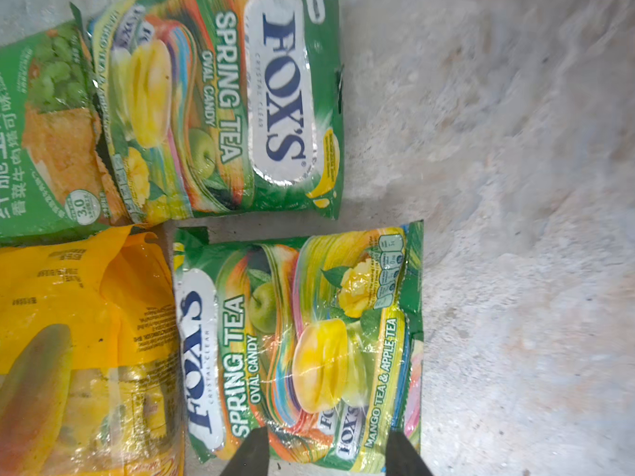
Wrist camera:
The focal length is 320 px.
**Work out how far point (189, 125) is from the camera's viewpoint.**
Somewhere near 171 mm.

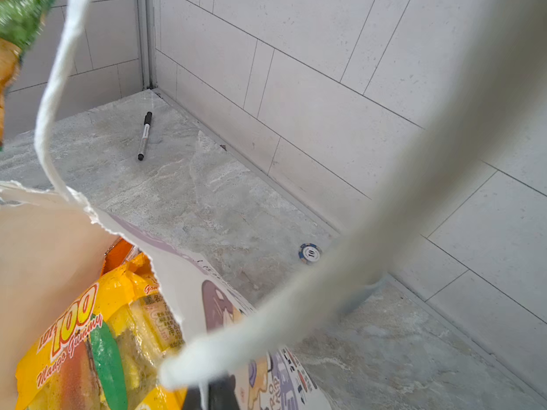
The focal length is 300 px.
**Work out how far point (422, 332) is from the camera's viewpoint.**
Somewhere near 467 mm.

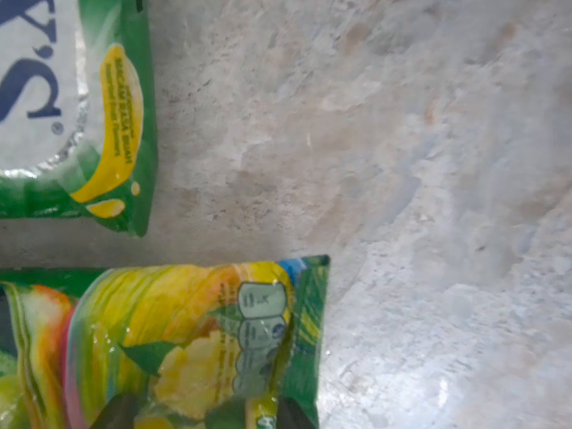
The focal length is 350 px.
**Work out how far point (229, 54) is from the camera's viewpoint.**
Somewhere near 102 mm.

